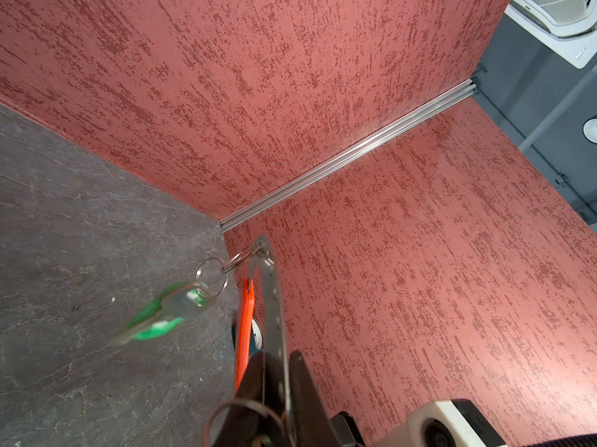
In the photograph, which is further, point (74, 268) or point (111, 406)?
point (74, 268)

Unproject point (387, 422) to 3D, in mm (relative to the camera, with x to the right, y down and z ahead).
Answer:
(234, 498, 699)

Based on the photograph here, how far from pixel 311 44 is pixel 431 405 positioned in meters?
0.55

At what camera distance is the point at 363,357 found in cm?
75.0

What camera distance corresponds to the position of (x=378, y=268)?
80.2 cm

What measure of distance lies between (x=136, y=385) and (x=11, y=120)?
1.378ft

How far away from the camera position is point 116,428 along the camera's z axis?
314 millimetres

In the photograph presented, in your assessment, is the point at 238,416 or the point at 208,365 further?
the point at 208,365

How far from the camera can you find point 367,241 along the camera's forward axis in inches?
32.72

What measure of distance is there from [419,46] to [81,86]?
2.327ft

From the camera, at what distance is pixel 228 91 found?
0.50 metres

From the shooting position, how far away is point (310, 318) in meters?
0.81

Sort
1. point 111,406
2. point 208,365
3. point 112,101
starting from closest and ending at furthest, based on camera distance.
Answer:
point 111,406 → point 112,101 → point 208,365

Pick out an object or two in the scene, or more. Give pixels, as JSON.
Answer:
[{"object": "green key", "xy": [157, 317]}]

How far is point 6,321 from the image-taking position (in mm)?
251

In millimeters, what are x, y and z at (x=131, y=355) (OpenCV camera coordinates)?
(-264, 194, 375)

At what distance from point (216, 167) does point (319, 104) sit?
1.035ft

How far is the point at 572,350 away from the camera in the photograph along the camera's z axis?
25.74 inches
